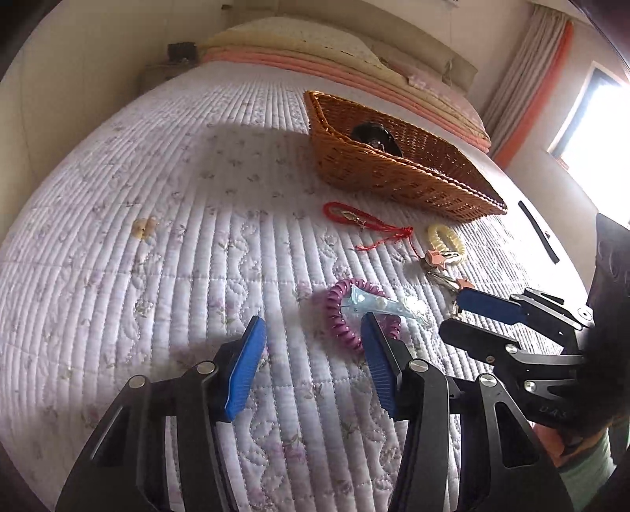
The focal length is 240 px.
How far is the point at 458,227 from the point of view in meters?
0.29

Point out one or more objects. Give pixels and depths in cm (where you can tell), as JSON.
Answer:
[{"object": "wicker basket", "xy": [398, 173], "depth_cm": 20.6}, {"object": "yellow coil hair tie", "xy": [446, 240]}, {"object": "purple coil hair tie", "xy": [342, 314]}, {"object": "pale blue clip", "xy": [381, 305], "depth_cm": 14.9}, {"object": "red cord bracelet", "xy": [353, 219]}, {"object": "black strip", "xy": [538, 231]}]

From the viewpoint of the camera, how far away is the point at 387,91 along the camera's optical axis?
93.2 centimetres

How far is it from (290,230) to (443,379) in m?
0.15

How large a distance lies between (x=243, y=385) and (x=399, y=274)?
154 millimetres

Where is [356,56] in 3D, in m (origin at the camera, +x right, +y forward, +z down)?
(0.188, 0.802, -0.930)

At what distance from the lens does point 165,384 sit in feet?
0.22

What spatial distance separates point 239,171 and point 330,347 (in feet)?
0.58

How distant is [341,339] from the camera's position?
0.461 feet

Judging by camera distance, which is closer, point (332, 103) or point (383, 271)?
point (383, 271)

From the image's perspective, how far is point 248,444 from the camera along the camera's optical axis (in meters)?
0.09

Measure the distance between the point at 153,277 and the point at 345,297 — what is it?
124 mm

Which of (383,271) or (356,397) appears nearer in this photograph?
(356,397)

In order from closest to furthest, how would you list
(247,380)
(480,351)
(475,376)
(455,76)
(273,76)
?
(247,380) < (480,351) < (475,376) < (273,76) < (455,76)

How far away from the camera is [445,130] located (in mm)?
1057

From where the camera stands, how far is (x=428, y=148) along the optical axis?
0.35 m

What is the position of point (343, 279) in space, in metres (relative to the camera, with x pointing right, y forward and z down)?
(0.020, 0.170, 0.013)

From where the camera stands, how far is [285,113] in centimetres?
35.4
